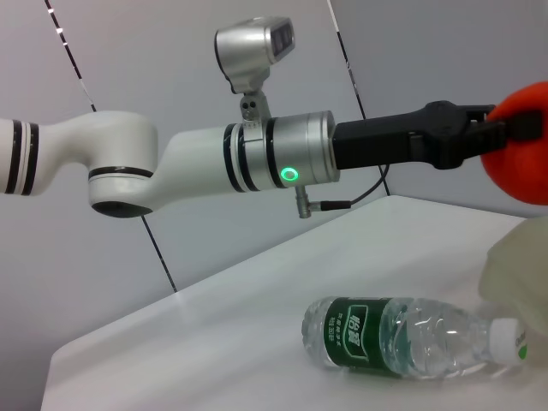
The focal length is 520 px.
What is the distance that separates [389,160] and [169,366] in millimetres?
359

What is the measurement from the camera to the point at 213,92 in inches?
31.37

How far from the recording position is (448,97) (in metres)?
0.669

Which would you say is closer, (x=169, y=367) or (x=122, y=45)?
(x=169, y=367)

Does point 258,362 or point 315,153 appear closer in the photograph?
point 315,153

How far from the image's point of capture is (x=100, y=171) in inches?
17.20

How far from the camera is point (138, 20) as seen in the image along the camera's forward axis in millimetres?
748

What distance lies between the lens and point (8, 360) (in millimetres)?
768

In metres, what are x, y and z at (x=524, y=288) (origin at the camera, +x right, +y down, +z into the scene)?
(0.200, 0.066, 0.428)

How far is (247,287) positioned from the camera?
0.732 meters

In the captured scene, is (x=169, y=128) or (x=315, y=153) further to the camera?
(x=169, y=128)

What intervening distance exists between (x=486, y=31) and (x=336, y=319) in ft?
1.187

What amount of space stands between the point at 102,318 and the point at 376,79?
1.843ft

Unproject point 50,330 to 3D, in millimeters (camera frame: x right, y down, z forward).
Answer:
(-343, 186, 786)

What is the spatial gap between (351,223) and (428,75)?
0.264 metres

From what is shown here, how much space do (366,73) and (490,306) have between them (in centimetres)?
46.1

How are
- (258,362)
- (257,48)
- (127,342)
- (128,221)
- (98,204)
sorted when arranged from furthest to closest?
(128,221) → (127,342) → (258,362) → (98,204) → (257,48)

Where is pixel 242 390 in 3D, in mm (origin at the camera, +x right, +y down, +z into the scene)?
(-35, 172, 487)

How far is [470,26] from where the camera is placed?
1.924ft

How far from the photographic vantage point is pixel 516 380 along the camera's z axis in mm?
376

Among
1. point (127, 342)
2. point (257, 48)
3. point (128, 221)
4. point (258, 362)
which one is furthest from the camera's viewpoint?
point (128, 221)

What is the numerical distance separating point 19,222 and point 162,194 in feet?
1.370

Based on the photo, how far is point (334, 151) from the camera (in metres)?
0.390
